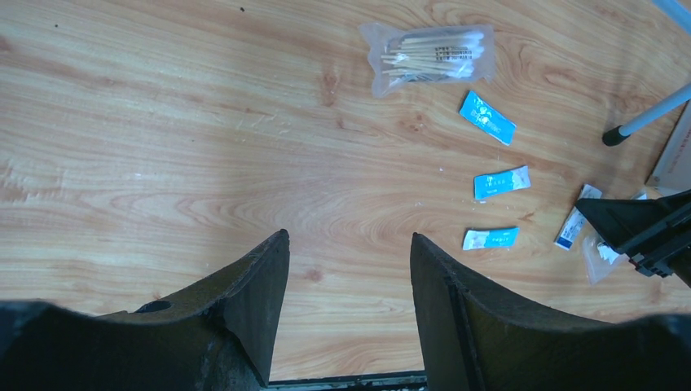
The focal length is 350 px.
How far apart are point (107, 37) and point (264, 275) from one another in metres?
0.224

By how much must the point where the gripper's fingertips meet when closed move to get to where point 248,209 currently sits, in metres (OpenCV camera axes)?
(-0.084, -0.008, 0.143)

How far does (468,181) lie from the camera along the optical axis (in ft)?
1.212

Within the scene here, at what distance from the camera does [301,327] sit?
0.341 meters

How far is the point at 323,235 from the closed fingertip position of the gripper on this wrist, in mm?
177

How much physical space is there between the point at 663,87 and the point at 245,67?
1.685ft

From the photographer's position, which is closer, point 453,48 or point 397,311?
point 453,48

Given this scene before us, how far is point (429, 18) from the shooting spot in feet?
1.006

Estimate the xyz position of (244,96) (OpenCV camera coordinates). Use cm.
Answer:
(-8.3, -7.8, 26.9)

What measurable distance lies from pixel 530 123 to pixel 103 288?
16.83 inches

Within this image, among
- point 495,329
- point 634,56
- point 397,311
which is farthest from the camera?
point 634,56

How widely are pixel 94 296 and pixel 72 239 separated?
0.156 feet

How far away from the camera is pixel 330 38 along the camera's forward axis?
28.1cm

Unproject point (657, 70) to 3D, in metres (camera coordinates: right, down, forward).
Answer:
(0.379, -0.160, 0.432)

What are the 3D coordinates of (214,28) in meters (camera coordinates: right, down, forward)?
(-0.098, -0.122, 0.250)

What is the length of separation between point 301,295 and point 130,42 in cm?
24.1

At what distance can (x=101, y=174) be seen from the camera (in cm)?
24.8

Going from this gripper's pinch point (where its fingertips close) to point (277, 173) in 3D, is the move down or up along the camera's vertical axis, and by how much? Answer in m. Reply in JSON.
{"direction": "up", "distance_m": 0.039}

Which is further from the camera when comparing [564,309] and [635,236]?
[564,309]

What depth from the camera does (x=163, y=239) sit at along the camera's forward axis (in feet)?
0.899

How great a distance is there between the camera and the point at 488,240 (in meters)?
0.396

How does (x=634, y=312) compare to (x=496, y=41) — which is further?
(x=634, y=312)

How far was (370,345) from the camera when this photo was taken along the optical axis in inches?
14.91

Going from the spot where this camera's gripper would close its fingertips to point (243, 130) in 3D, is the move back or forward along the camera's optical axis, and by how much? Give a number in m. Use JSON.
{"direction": "forward", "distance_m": 0.126}

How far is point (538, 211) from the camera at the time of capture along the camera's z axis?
0.420 metres

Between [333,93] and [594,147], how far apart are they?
34.0 centimetres

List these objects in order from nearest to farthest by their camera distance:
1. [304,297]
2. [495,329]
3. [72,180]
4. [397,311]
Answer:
[495,329], [72,180], [304,297], [397,311]
